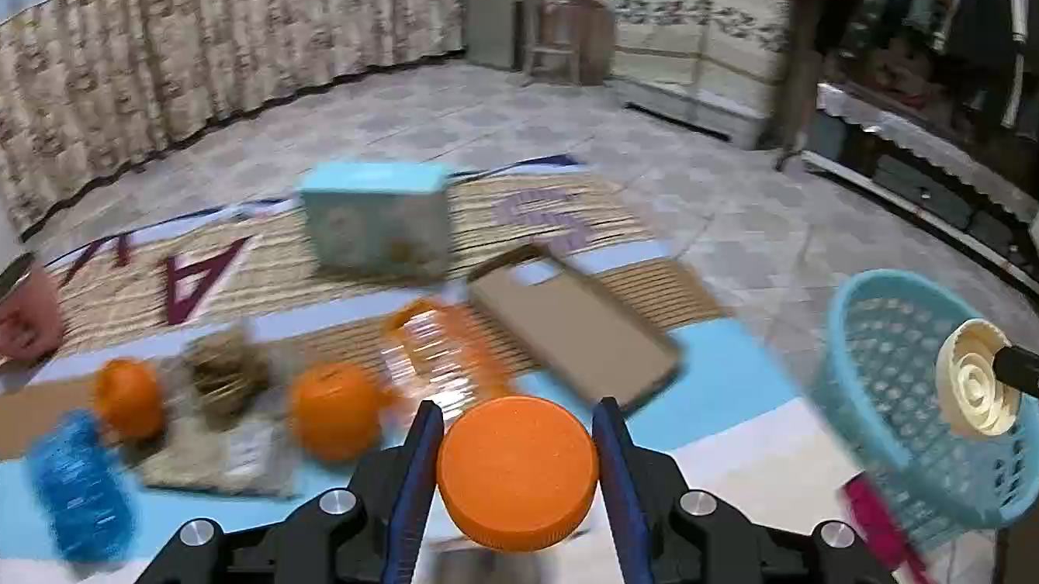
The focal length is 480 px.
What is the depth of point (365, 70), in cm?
248.3
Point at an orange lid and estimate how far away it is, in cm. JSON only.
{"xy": [517, 465], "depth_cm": 10.3}
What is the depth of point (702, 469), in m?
0.229
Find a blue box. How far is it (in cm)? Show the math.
Location: (380, 220)
Edges: (374, 162), (374, 276)
Apparent span = 276 - 162 = 114 px
True span: about 8.4 cm
Depth = focal length * true span / apparent span = 480 * 8.4 / 114 = 35.4 cm
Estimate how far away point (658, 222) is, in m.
1.356
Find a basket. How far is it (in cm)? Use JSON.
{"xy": [875, 385], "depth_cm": 39.3}
